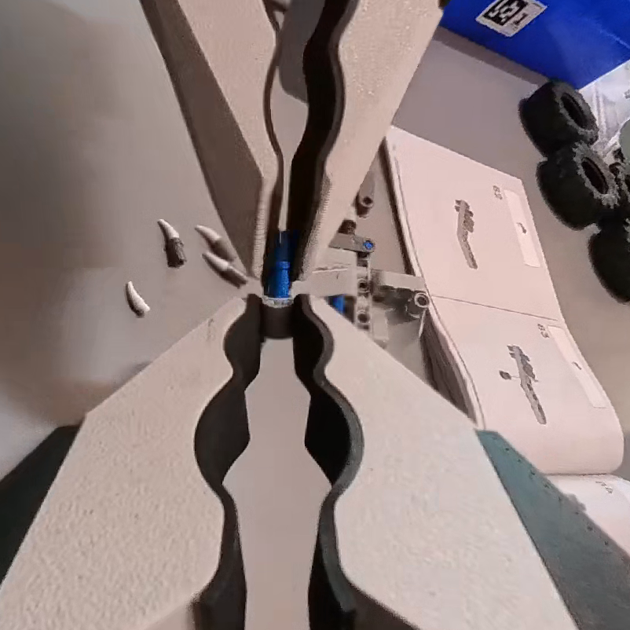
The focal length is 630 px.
What's the z-distance of point (44, 203) from the camera? Reply in plain English. -> Somewhere near 0.217 metres.
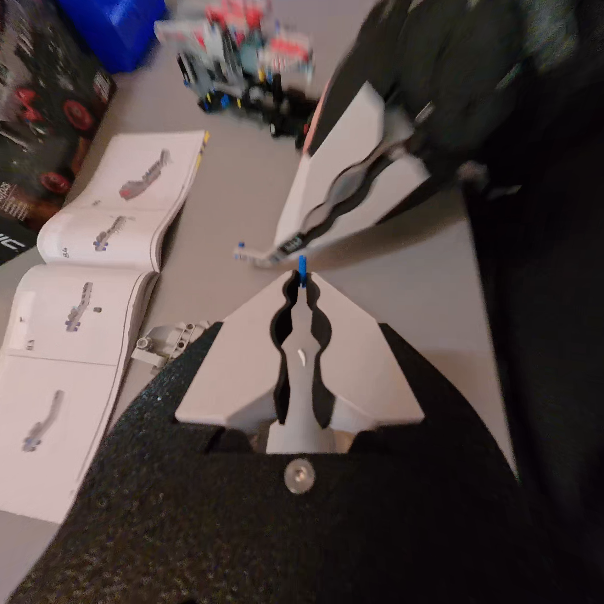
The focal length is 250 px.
What's the z-distance of point (83, 270) from the camera? Reply in plain English. -> Somewhere near 0.242 metres.
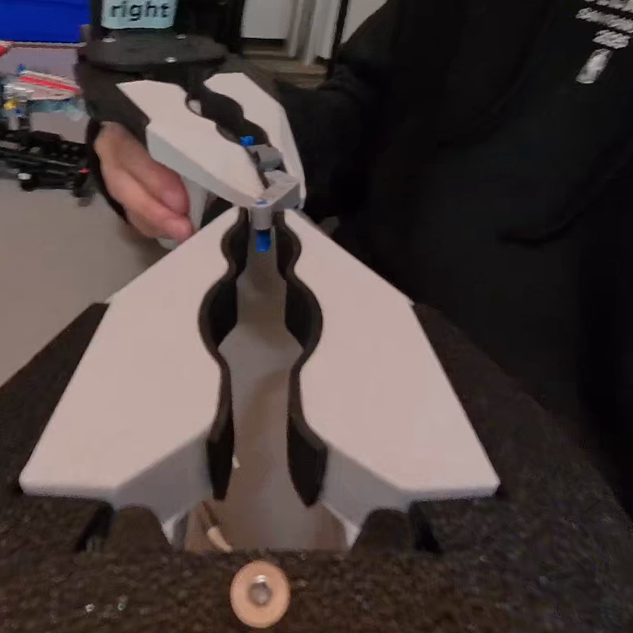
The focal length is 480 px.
What's the z-distance of point (541, 113) from the camera? Reply in plain English. -> Somewhere near 0.270 metres.
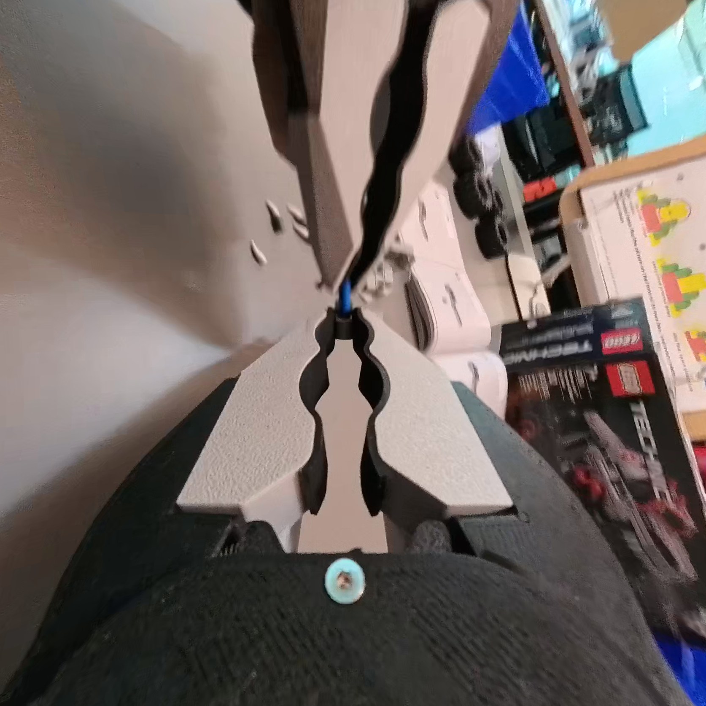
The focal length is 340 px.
What's the z-distance of point (600, 149) from the camera? Reply in plain English. -> Somewhere near 1.552 metres.
